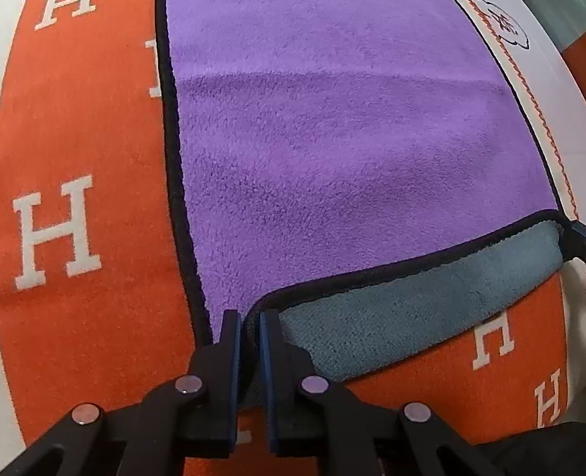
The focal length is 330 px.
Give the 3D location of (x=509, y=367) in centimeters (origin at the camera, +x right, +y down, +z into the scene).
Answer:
(15.2, 8.6, 17.8)

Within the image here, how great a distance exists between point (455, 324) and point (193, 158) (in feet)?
0.510

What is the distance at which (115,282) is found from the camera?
0.128 m

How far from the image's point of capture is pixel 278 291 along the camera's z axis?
130 millimetres

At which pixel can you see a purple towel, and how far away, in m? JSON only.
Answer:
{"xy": [332, 99], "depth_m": 0.172}

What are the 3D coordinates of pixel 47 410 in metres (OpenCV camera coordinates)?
(-0.109, 0.081, 0.105)

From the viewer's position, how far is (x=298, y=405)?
7.4 cm

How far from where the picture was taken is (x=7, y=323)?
10.8 cm

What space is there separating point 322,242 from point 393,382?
0.081 m

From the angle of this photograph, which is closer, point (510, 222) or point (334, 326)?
point (334, 326)

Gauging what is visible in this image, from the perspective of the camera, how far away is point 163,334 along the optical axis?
0.425ft

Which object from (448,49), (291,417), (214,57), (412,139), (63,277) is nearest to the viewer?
(291,417)

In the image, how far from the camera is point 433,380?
0.524 ft

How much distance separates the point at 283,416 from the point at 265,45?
18.4 centimetres

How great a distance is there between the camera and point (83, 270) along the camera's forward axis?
12.4 cm

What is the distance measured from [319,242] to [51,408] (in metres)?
0.148

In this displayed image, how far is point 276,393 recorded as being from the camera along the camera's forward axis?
0.077 metres

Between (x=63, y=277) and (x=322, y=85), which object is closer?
(x=63, y=277)
